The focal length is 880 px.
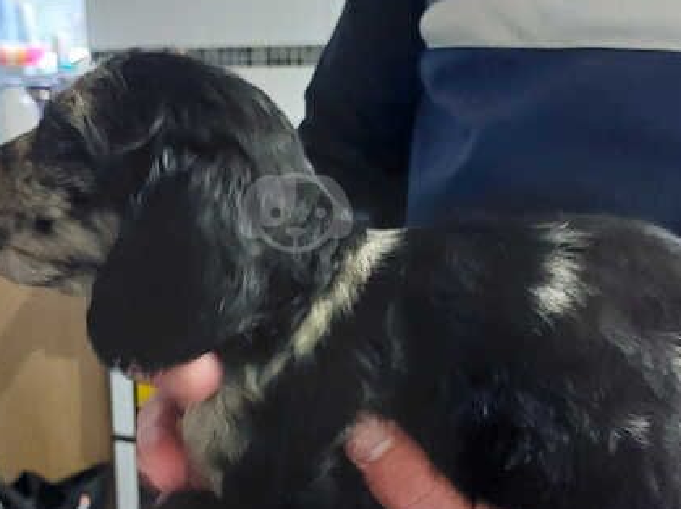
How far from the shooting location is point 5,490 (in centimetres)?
197

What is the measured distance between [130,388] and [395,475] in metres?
1.48

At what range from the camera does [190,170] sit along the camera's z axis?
0.72m

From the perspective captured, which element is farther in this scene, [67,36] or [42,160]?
[67,36]

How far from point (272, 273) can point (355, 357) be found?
0.10 meters

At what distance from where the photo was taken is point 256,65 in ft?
7.39

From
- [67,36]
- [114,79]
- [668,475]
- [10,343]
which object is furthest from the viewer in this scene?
[67,36]

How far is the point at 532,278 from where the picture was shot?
2.32 ft

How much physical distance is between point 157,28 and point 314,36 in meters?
0.51

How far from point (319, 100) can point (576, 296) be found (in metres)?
0.43

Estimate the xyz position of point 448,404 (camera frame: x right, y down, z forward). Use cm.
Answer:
(8, 12, 69)

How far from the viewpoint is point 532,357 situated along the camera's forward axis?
2.23 ft

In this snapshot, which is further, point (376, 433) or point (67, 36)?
point (67, 36)

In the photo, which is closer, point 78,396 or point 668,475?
point 668,475

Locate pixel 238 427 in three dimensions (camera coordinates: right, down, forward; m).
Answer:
(-0.08, 0.14, 0.73)

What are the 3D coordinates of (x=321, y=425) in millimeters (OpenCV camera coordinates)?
(-16, 137, 711)

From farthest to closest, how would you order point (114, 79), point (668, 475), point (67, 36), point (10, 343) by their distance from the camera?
1. point (67, 36)
2. point (10, 343)
3. point (114, 79)
4. point (668, 475)

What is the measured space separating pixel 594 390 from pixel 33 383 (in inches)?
73.5

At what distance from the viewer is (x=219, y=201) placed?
2.32ft

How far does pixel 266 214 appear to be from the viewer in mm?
712

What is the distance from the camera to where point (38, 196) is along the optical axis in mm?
806

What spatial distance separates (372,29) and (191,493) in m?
0.51

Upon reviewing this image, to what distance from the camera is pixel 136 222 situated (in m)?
0.74
